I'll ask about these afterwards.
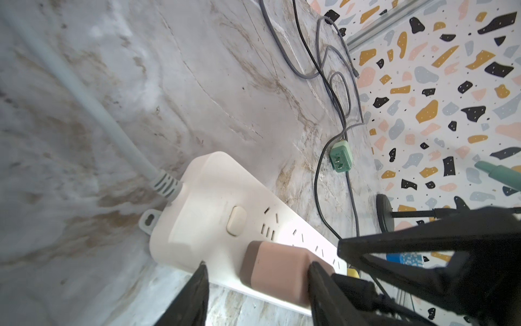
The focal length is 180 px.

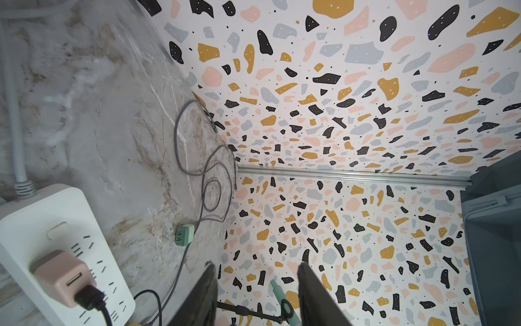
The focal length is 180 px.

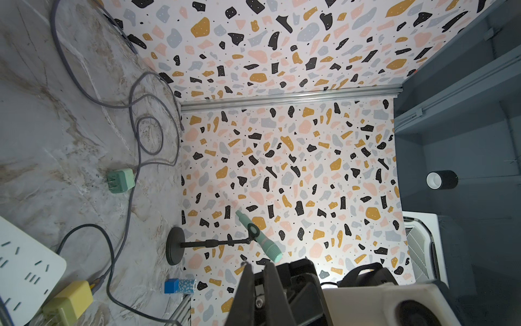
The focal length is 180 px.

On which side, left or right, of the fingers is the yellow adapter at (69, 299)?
left

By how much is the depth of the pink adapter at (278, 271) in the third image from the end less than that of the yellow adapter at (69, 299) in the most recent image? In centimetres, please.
15.8 cm

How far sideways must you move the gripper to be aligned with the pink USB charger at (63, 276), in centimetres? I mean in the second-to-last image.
18.5 cm left

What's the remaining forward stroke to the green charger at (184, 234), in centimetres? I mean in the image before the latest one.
26.5 cm

